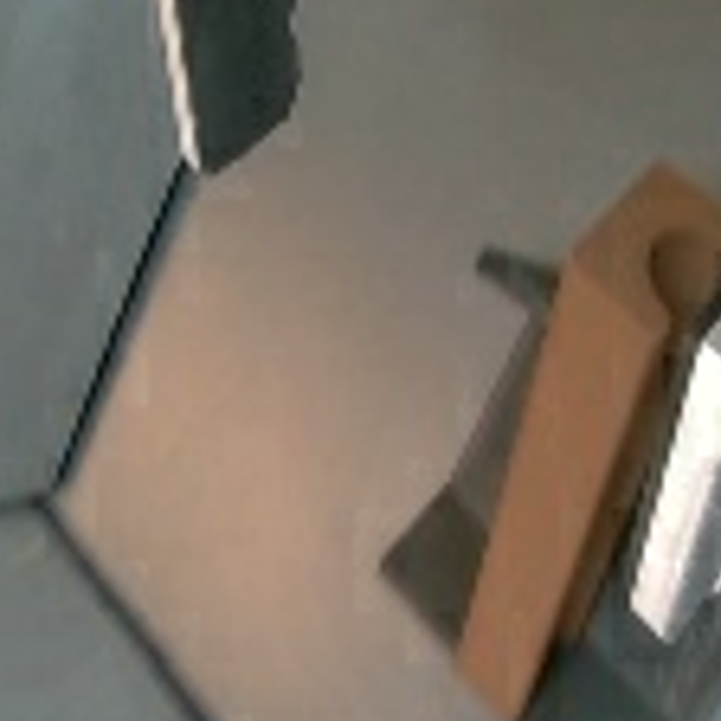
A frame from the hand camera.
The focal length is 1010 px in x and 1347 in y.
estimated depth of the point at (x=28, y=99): 18 inches
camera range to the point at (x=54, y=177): 18 inches
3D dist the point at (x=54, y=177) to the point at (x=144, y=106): 2 inches
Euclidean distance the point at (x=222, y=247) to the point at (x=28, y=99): 4 inches
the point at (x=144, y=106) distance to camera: 18 inches
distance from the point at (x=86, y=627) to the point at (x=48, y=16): 8 inches
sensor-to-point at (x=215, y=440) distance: 18 inches
